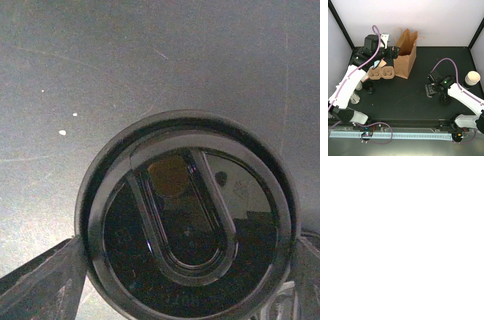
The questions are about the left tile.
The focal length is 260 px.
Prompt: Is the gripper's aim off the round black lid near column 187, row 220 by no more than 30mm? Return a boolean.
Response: True

